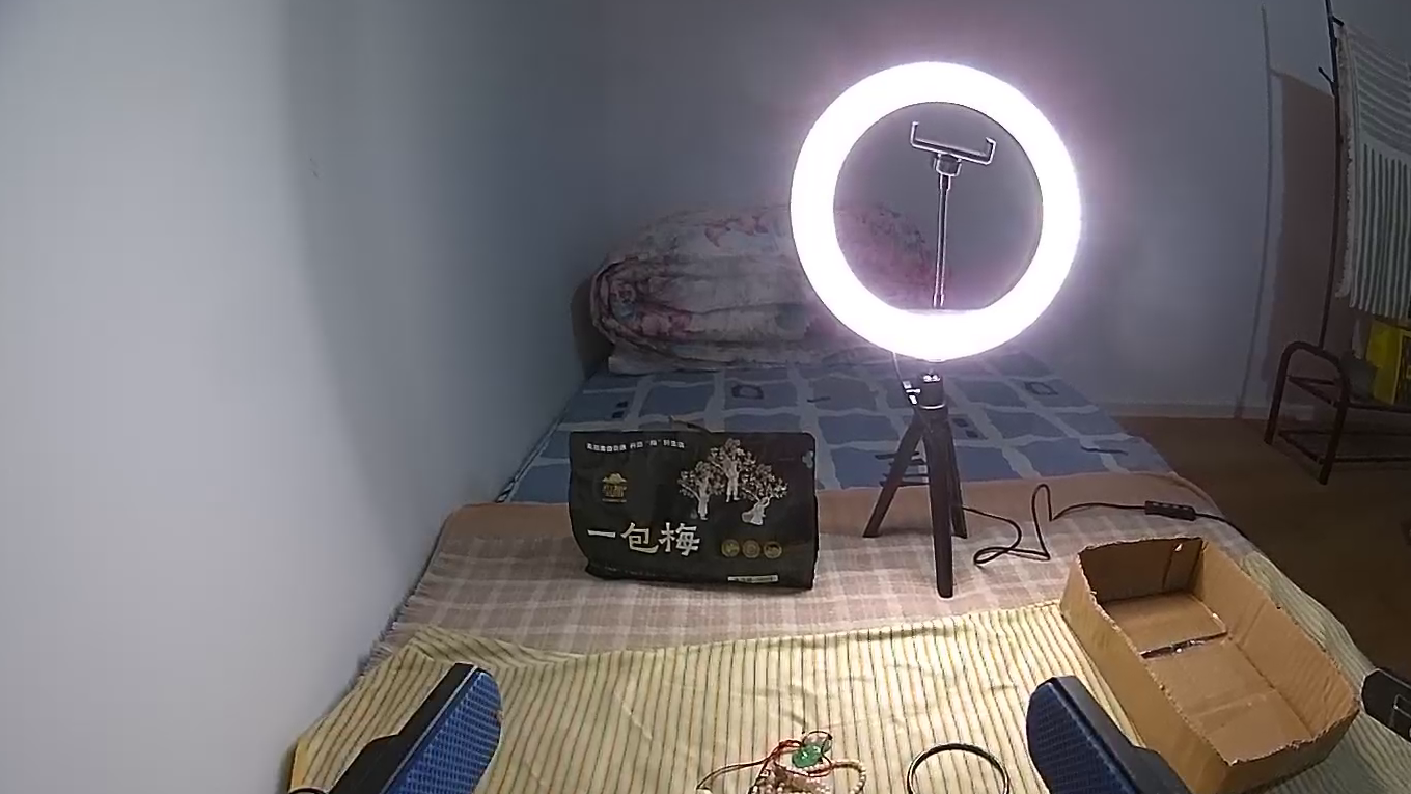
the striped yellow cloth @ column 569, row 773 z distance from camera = 0.405m.
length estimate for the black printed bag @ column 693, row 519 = 0.242m.
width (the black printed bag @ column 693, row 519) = 0.149m.
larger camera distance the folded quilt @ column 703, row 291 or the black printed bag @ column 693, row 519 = The folded quilt.
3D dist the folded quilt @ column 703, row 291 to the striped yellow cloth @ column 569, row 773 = 1.043m.
